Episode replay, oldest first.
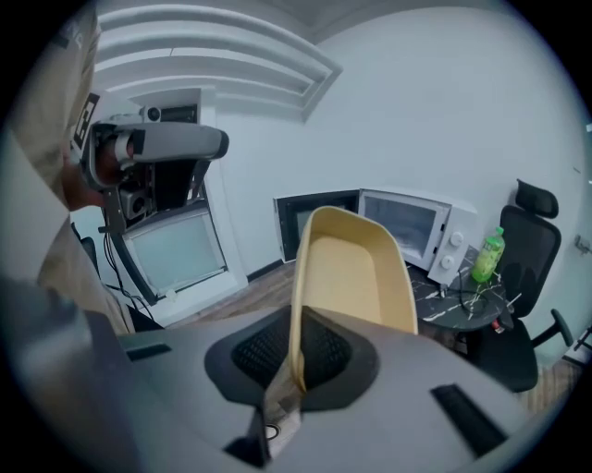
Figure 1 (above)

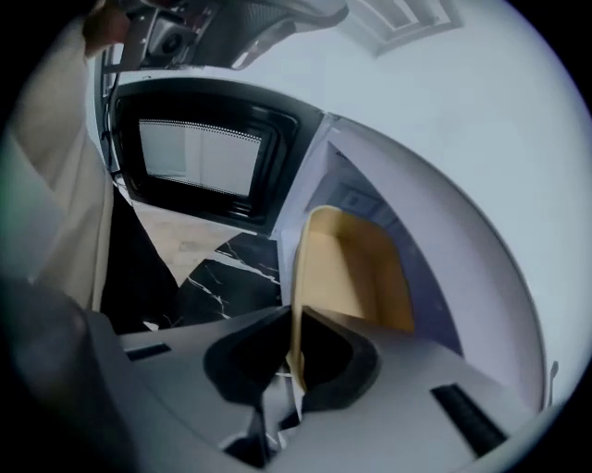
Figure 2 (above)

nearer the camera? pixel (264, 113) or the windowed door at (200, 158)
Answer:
pixel (264, 113)
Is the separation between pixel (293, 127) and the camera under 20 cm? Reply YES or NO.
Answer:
YES
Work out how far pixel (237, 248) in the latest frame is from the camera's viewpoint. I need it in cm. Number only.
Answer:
26.2
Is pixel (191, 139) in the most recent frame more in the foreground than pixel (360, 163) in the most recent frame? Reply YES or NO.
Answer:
NO
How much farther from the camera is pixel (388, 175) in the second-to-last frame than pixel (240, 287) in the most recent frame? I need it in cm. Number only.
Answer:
67.9
